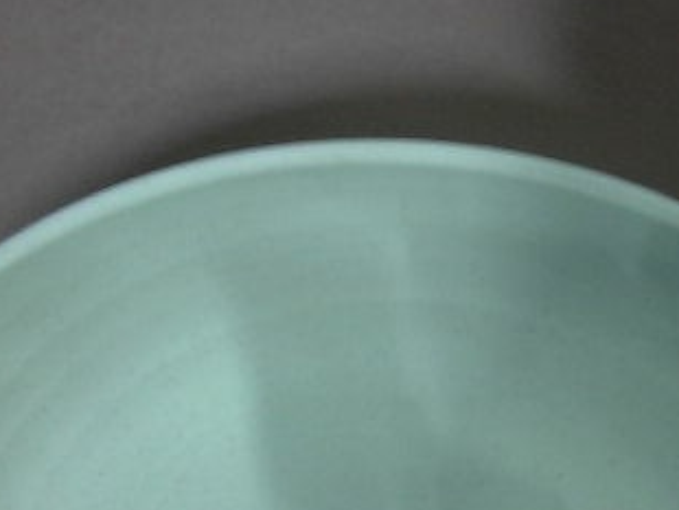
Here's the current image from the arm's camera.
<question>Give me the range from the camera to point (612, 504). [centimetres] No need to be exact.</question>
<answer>16 centimetres.</answer>
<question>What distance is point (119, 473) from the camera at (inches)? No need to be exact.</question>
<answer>7 inches.</answer>
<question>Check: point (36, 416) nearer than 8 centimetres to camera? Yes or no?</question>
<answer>No.</answer>
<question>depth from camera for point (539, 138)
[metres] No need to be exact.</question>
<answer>0.16 metres.</answer>
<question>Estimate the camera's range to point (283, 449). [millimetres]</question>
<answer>167 millimetres.</answer>
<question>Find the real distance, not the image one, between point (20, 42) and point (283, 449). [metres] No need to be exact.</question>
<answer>0.07 metres.</answer>
